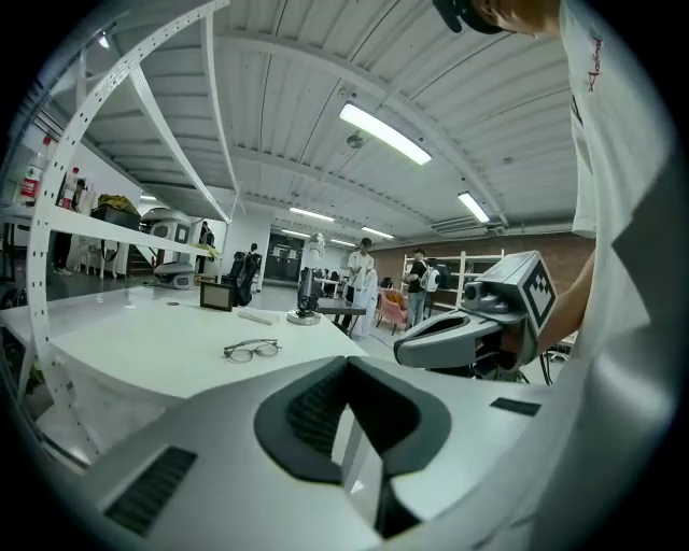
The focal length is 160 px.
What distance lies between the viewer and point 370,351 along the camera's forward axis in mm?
2166

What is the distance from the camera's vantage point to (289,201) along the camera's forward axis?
4.10 m

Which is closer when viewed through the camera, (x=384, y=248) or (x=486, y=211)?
(x=486, y=211)

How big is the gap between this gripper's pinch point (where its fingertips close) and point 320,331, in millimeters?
510

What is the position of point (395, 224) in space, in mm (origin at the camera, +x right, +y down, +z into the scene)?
(1582, -1464, 4665)

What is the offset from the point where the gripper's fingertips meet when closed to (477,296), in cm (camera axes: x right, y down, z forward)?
(14.9, -2.6, 4.7)

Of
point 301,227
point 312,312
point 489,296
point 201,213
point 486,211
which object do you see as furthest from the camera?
point 301,227

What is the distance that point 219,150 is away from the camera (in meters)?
0.92

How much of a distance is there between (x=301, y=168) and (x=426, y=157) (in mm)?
2034

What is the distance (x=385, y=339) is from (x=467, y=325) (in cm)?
286.9

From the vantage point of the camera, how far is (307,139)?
1.97 meters

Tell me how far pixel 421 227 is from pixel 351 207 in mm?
2203

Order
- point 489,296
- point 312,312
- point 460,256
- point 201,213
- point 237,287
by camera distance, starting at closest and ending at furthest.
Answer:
point 489,296
point 312,312
point 201,213
point 237,287
point 460,256

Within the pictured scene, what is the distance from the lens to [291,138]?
1.95 metres

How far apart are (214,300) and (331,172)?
118.06 inches

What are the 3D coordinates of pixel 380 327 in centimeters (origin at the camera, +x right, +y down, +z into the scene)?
(79.6, 117.3, 331.4)

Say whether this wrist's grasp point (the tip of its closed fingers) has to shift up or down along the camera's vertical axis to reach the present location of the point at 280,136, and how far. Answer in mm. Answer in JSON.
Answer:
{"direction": "up", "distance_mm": 2074}

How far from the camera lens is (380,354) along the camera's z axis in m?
2.09

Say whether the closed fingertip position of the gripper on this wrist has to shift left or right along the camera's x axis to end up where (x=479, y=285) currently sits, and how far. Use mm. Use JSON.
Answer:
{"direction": "right", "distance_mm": 156}

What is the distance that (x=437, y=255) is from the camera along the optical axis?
4531 mm

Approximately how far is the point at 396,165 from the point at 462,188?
134.9cm

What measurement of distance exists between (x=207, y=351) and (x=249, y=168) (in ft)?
11.82

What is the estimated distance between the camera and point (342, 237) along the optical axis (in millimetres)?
4900

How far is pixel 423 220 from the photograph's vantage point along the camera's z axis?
394.7 centimetres

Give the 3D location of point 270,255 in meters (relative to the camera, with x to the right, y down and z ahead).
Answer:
(-2.084, -0.497, 4.443)

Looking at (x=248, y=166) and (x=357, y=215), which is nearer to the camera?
(x=248, y=166)

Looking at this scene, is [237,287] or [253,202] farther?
[253,202]
